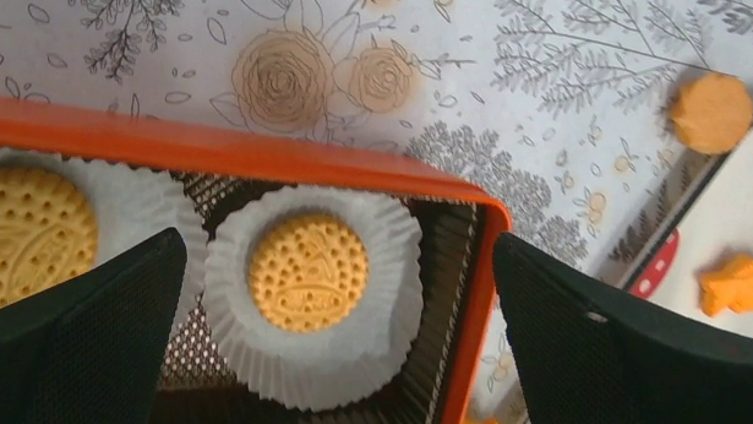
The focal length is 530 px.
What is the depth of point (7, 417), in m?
0.07
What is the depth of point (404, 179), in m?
0.17
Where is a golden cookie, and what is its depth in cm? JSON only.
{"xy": [11, 230], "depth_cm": 16.3}
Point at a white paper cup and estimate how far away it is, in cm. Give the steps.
Pixel: (317, 370)
Edge pixels: (204, 287), (421, 309)
Apparent size = √((421 - 204)² + (309 - 287)²) = 218 px
Physical size ≈ 8.8 cm
Distance = focal length · physical size / apparent size = 530 · 8.8 / 218 = 21.4 cm
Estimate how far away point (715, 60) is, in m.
0.28
